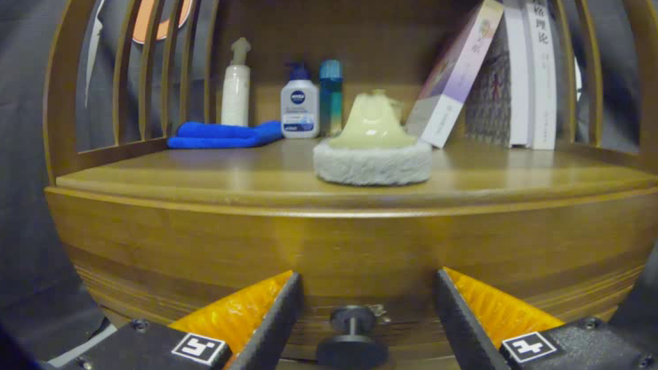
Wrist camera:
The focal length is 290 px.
1. Is it the folded blue cloth at (225, 134) or the surface at (256, 245) that's farther from the camera?
folded blue cloth at (225, 134)
2. How far from the camera would you say the surface at (356, 174) is (mm)?
159
3. I'd like to know which is nearer the camera: the fuzzy-based cream ornament at (373, 146) or the countertop at (236, 177).
fuzzy-based cream ornament
4. what is distance of the surface at (462, 53) to the camera
Report lengths in mm.
276
5. Is the surface at (228, 84) further back in the scene than the surface at (512, 263)?
Yes.
6. What's the range from the camera to the surface at (513, 193) (mm)?
132
